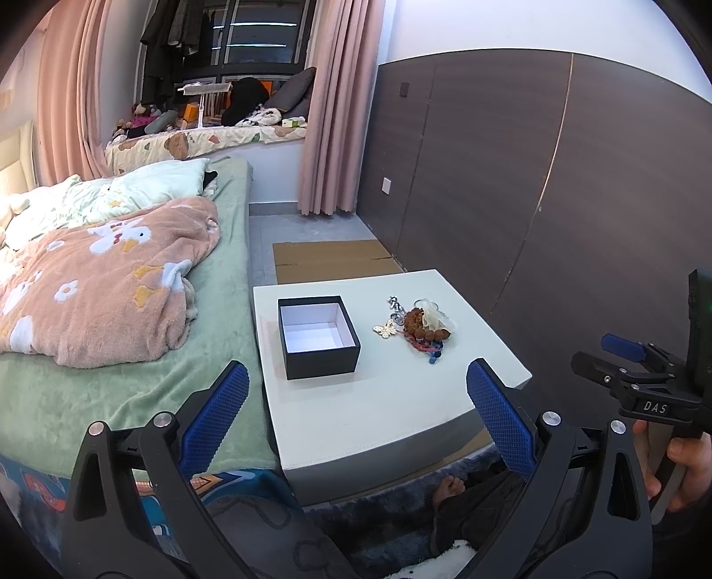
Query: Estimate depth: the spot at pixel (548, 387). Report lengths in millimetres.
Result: The camera is 680 mm from the spot at pixel (548, 387).
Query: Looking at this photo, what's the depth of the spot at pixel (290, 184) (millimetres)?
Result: The camera is 1858 mm from the spot at pixel (290, 184).
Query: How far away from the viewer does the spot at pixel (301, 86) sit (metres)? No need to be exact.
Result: About 1.64 m from the camera.
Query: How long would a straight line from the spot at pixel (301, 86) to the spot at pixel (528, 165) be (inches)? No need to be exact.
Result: It comes to 69 in.
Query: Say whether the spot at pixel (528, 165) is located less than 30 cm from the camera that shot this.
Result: No
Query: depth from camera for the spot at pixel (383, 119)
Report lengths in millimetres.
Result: The camera is 1541 mm from the spot at pixel (383, 119).
